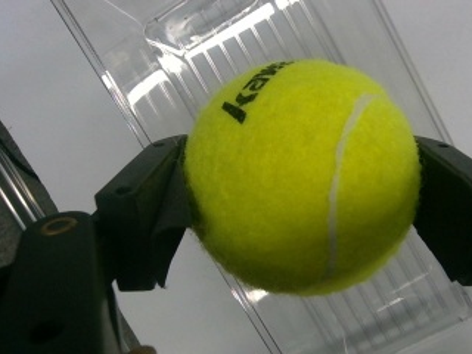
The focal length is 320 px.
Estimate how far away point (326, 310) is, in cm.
20.8
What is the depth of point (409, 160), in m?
0.077
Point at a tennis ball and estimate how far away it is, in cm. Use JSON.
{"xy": [301, 162], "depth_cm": 6.5}
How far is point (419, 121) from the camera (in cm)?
18.9
